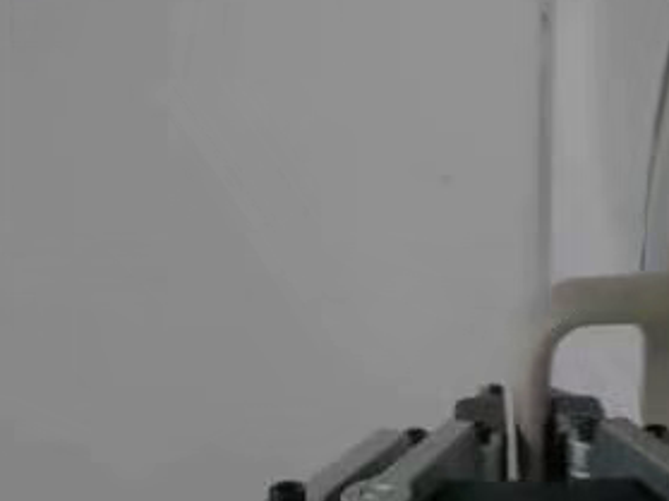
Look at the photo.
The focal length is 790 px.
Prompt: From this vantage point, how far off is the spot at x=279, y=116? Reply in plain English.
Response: Roughly 53 cm from the viewpoint.

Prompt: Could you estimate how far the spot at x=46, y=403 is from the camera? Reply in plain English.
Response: 60 cm.

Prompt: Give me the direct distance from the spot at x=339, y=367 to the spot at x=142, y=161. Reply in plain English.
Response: 19 cm

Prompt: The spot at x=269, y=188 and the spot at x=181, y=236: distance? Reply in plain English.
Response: Estimated: 7 cm.

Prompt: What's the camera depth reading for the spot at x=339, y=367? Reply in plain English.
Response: 58 cm or so.

